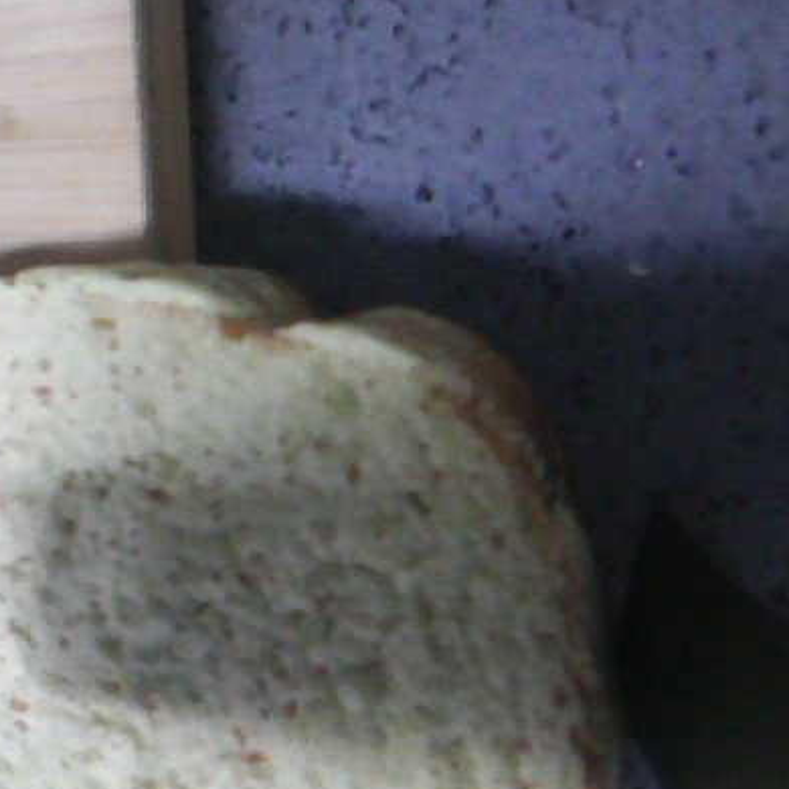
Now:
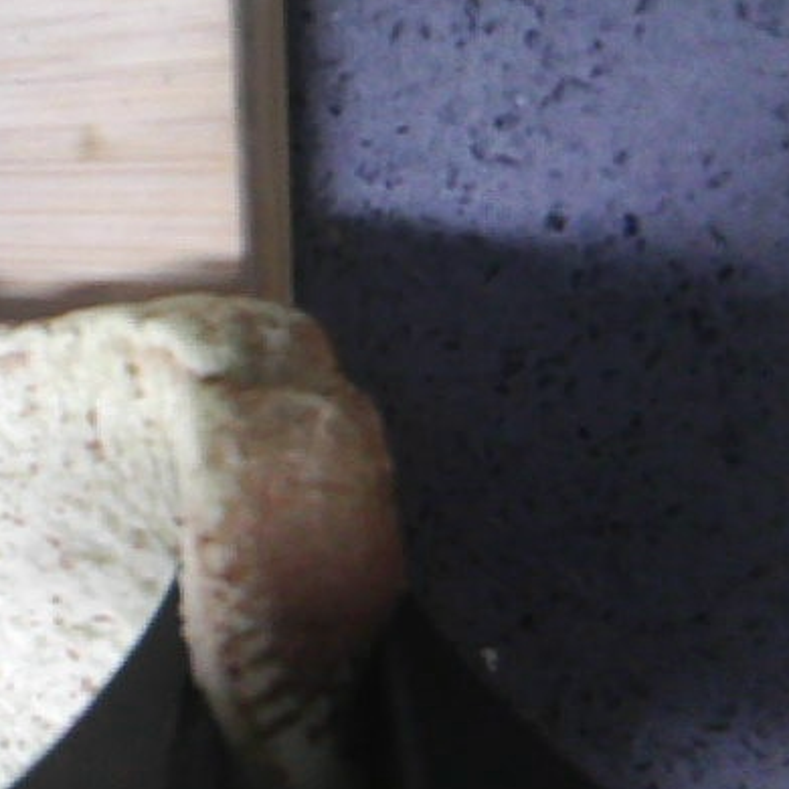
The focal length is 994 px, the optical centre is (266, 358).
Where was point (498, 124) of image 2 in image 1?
[373, 107]
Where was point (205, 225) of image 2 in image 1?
[111, 196]
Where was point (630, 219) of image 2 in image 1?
[487, 189]
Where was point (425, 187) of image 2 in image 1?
[312, 164]
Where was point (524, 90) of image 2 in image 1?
[394, 76]
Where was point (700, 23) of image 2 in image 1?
[539, 16]
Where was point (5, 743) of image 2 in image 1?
out of view
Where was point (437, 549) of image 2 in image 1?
hidden
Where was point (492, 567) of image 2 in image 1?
hidden
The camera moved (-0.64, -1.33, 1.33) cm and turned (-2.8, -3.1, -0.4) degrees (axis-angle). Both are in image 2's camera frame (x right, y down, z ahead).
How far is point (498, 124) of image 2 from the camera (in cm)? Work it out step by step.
Match in image 1: (373, 107)
Lens distortion: small
Without the rotation = (373, 107) rotated by (2.8, 3.1, 0.4) degrees = (432, 54)
Disparity in y = 54 - 124 = -70 px
Pixels from centre = 54 - 358 = -304 px
Depth = (focal length * move down - pixels from centre * move ahead) / disparity = (994 * (-1.33) - (-304) * 1.33) / (-70) = (-1322.02 - (-404.32)) / (-70) = -917.7 / (-70) = 13.1 cm
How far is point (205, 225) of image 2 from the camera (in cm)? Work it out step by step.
Match in image 1: (111, 196)
Lens distortion: small
Without the rotation = (111, 196) rotated by (2.8, 3.1, 0.4) degrees = (166, 146)
Disparity in y = 146 - 225 = -79 px
Pixels from centre = 146 - 358 = -212 px
Depth = (focal length * move down - pixels from centre * move ahead) / disparity = (994 * (-1.33) - (-212) * 1.33) / (-79) = (-1322.02 - (-281.96)) / (-79) = -1040.06 / (-79) = 13.2 cm
